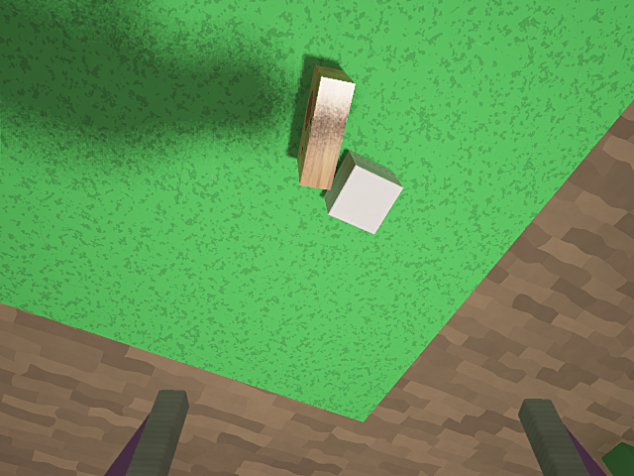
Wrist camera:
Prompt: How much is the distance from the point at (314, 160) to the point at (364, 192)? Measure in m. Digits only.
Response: 0.06

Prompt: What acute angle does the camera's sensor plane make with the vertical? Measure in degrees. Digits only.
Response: 61

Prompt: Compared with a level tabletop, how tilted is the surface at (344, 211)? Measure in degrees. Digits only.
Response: 0

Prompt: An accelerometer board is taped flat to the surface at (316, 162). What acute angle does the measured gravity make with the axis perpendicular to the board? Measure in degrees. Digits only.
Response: 0

